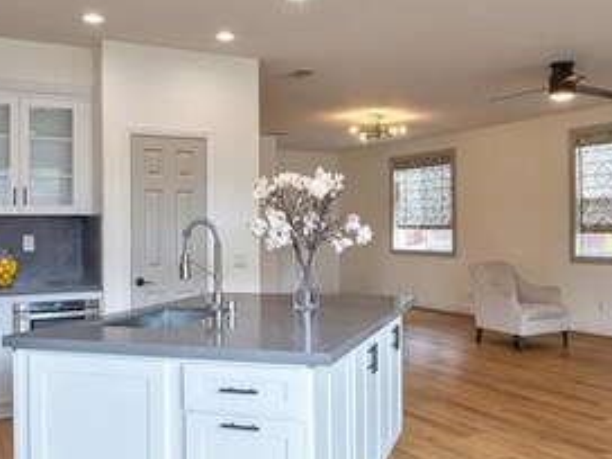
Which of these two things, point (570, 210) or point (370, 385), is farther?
point (570, 210)

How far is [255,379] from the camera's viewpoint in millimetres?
2430

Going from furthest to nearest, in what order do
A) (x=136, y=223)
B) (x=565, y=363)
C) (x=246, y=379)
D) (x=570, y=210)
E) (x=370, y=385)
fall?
(x=570, y=210), (x=565, y=363), (x=136, y=223), (x=370, y=385), (x=246, y=379)

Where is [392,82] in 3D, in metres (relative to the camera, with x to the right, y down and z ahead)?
(0.80, -1.35, 6.39)

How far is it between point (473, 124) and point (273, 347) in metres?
7.28

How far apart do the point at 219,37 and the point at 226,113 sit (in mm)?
672

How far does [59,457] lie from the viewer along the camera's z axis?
2.64 metres

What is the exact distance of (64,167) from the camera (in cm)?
521

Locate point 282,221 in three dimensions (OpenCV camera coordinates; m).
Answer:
(-0.10, -0.04, 3.13)

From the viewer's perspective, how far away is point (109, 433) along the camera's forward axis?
8.43 feet

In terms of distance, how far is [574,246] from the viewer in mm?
8104

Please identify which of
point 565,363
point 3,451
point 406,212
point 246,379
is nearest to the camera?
point 246,379

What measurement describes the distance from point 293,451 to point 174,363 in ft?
1.68

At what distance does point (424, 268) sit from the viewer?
412 inches

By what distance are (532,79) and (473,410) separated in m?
3.07

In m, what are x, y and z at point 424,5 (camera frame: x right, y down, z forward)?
(0.71, -1.34, 4.17)

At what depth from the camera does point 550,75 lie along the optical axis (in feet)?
19.5

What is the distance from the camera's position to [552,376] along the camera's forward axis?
593 centimetres

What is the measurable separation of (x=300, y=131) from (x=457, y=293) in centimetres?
315

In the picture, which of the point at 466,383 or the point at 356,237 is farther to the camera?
the point at 466,383

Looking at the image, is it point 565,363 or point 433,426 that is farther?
point 565,363

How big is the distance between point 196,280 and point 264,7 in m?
2.04

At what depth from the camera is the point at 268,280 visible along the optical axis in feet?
35.5
